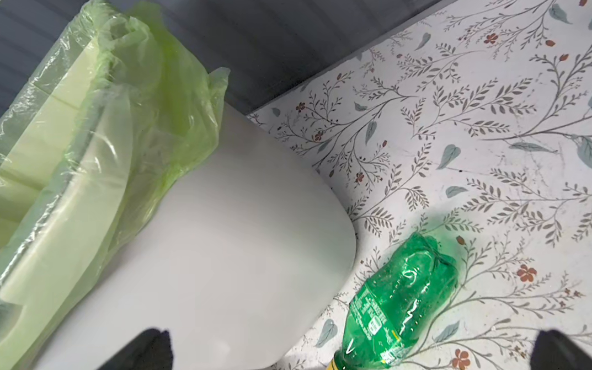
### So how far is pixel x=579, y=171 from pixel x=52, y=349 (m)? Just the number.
0.405

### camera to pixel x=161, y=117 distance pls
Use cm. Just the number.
23.2

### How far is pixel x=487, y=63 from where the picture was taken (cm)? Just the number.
38.3

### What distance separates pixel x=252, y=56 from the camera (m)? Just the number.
0.598

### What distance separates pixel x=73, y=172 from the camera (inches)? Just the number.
7.8

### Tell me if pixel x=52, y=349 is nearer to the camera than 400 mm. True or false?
True.

